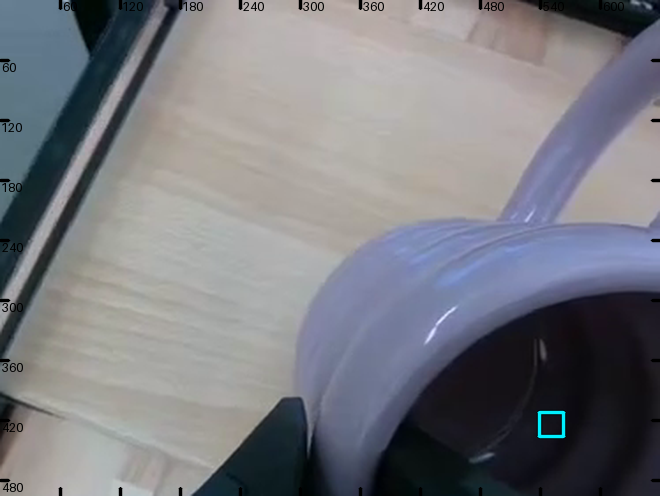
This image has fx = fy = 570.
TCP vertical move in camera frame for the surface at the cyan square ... down
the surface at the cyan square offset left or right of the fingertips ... 6 cm right
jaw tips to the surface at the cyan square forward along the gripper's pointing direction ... 3 cm
